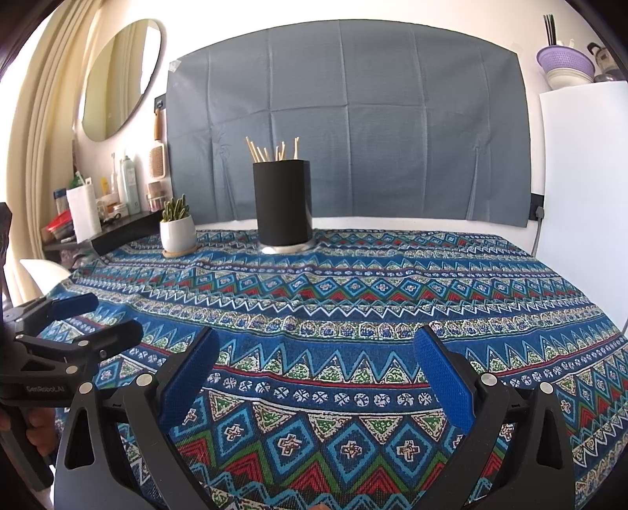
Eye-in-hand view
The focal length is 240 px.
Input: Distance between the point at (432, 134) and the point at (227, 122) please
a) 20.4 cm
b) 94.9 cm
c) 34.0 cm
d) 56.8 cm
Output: d)
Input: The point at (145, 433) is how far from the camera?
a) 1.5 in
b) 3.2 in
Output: a)
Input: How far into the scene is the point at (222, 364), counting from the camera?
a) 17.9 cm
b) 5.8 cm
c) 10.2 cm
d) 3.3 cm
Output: a)
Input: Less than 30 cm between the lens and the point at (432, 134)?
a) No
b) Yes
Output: a)
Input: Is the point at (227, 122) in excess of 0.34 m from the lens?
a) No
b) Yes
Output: b)
